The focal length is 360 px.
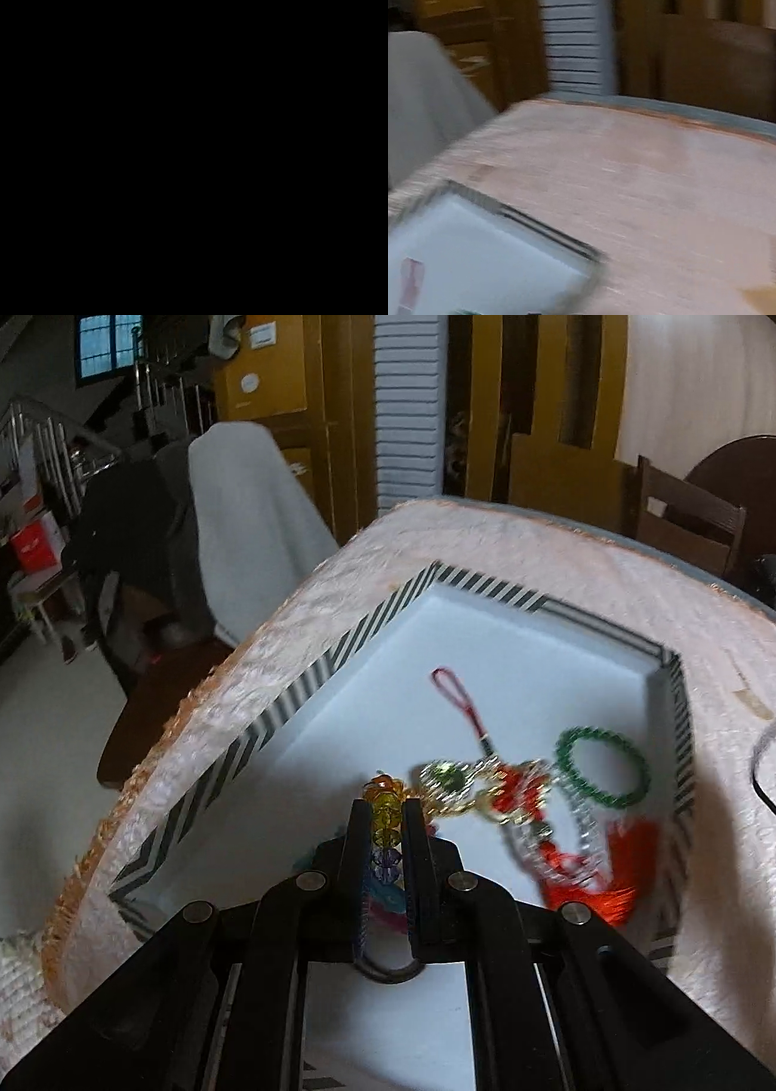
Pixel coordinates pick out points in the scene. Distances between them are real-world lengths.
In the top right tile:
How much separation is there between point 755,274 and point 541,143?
0.360 metres

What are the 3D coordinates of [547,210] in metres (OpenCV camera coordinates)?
(-0.039, 0.059, 0.399)

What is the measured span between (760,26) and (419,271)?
101.0cm

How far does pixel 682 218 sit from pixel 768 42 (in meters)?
0.734

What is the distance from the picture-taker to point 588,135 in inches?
22.10

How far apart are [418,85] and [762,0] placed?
0.954 m

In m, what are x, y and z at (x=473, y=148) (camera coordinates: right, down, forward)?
(-0.170, -0.017, 0.553)

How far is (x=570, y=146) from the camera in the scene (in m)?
0.533

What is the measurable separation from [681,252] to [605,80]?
3.208 feet

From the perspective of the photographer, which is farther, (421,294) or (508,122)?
(508,122)

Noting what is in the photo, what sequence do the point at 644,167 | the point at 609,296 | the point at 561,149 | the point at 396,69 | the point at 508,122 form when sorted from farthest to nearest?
the point at 396,69
the point at 508,122
the point at 561,149
the point at 644,167
the point at 609,296

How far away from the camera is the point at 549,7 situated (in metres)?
1.140

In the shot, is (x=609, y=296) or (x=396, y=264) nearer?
(x=609, y=296)

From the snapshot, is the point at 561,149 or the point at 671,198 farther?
the point at 561,149

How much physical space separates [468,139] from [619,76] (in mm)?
831

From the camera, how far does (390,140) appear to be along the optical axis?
2.824 ft

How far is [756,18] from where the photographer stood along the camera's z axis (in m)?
0.885

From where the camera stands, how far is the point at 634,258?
32.7 cm

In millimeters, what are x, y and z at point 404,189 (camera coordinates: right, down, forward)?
(-250, 37, 466)

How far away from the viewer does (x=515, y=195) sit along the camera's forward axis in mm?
430

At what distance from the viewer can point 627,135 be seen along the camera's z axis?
21.84 inches

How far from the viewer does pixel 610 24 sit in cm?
119.3

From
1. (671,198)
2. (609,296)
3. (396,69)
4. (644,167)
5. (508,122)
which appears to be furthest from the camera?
(396,69)
